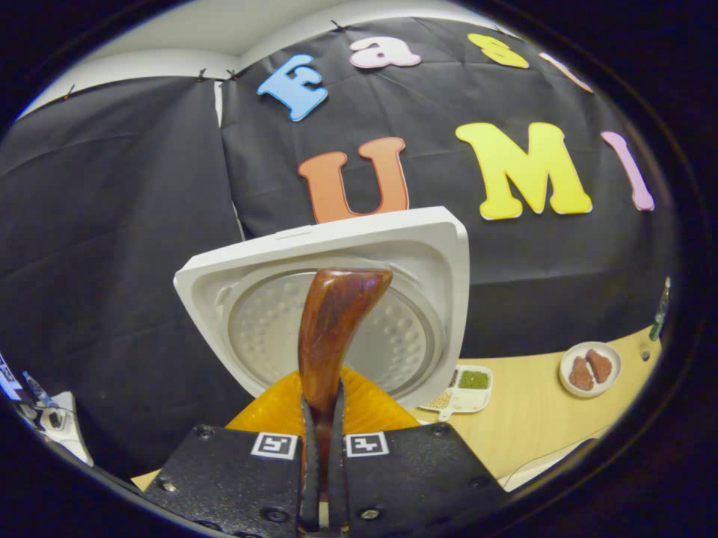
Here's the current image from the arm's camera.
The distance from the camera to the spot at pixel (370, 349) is 15.0 cm.
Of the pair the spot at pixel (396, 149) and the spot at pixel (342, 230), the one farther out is the spot at pixel (396, 149).
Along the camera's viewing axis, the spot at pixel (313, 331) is 8.3 cm out.
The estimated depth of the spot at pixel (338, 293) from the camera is 8.0 cm.
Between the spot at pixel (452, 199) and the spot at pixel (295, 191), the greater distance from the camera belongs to the spot at pixel (295, 191).
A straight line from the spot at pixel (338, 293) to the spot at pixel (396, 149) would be 58.4 cm long.
